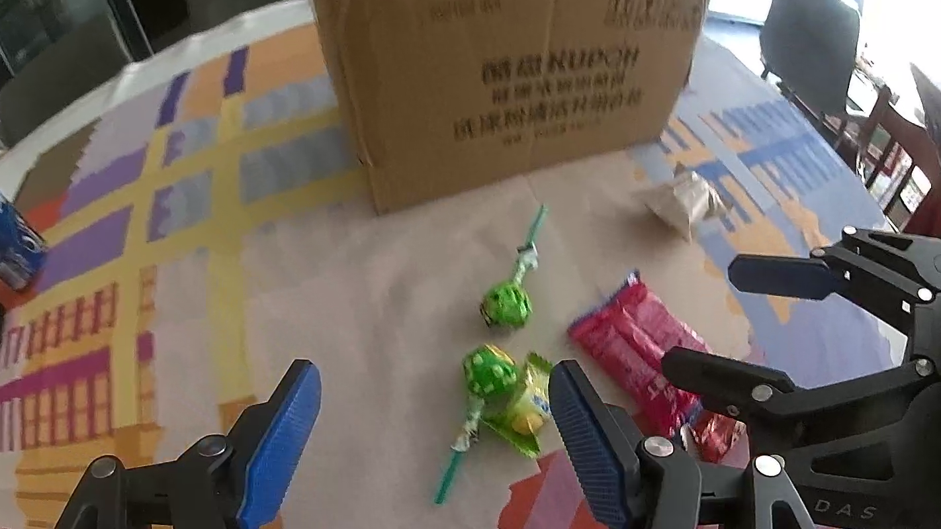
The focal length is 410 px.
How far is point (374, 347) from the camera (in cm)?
20.2
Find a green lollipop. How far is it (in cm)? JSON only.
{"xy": [506, 305], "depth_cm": 18.6}
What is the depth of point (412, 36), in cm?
15.5
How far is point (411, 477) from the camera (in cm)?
16.5
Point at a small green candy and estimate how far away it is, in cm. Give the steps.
Position in the image: (492, 373)
Endpoints: (465, 376), (515, 364)
Apparent size = sqrt((515 - 465)^2 + (376 - 364)^2) = 51 px
True size ≈ 2.3 cm
Depth = focal length * true size / apparent size = 410 * 2.3 / 51 = 18.5 cm
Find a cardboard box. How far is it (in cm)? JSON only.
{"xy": [488, 48], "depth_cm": 17.1}
